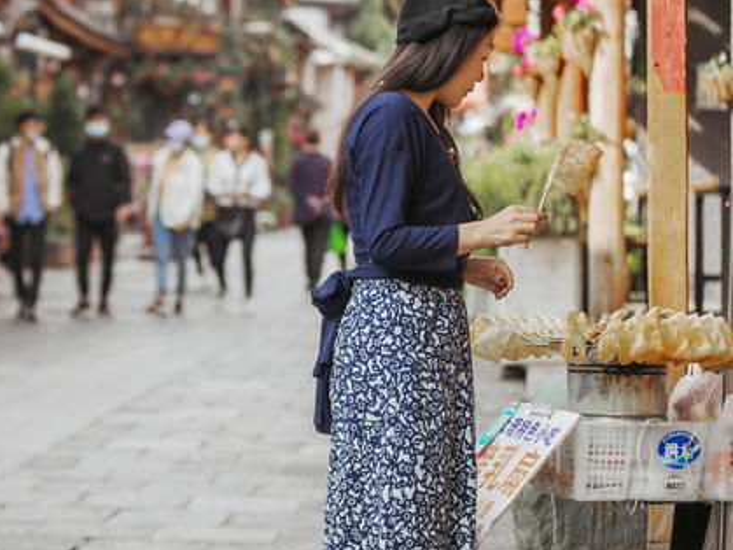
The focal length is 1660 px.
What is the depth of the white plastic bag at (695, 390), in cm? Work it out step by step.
Opposite edges: (695, 365), (695, 421)
Actual size ≈ 14.9 cm
Apparent size = 421 − 365 = 56 px
Distance = focal length × actual size / apparent size = 1660 × 14.9 / 56 = 441.7 cm
